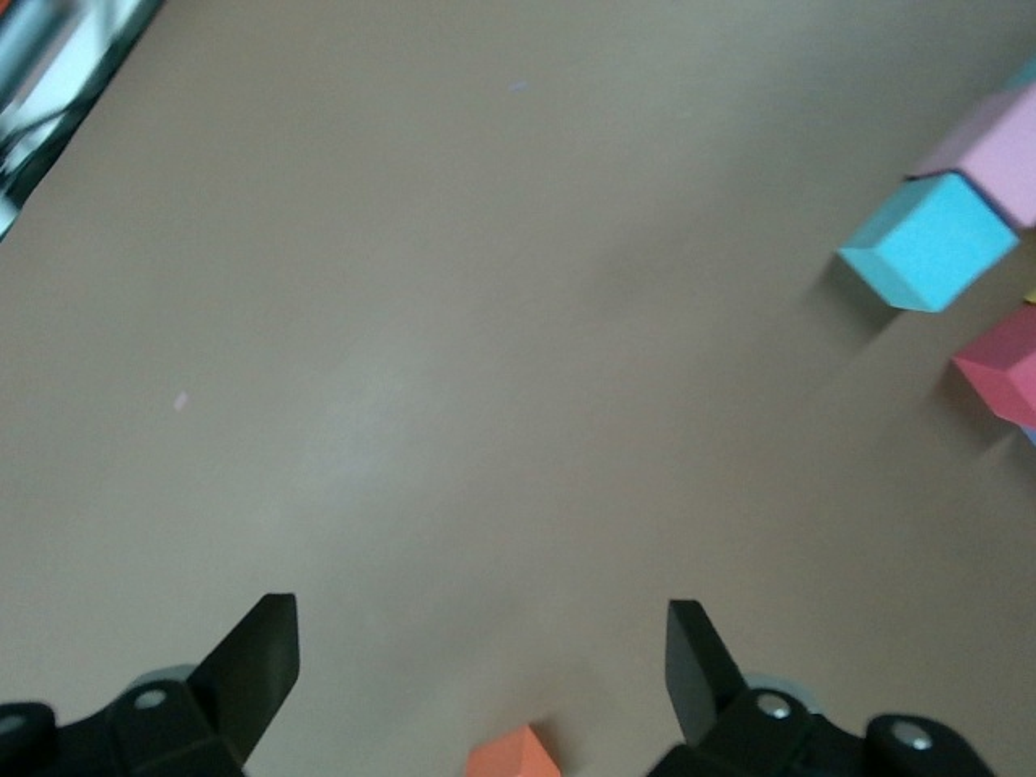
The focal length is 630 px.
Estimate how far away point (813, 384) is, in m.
0.46
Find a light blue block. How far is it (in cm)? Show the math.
Pixel: (933, 238)
Opposite edges: (887, 201), (968, 286)
Span in pixels = sqrt((968 - 887)**2 + (286 - 201)**2) = 117 px
Actual span ~ 7.6 cm
Distance = focal length * actual span / span in pixels = 630 * 7.6 / 117 = 40.9 cm
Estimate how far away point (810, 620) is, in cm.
50.4
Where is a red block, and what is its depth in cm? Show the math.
Pixel: (515, 753)
Opposite edges: (471, 751), (546, 751)
Span in pixels = 546 - 471 = 75 px
Actual span ~ 6.6 cm
Distance = focal length * actual span / span in pixels = 630 * 6.6 / 75 = 55.4 cm
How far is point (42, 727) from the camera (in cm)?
9.7
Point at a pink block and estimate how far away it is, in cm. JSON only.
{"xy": [991, 146], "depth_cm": 36.7}
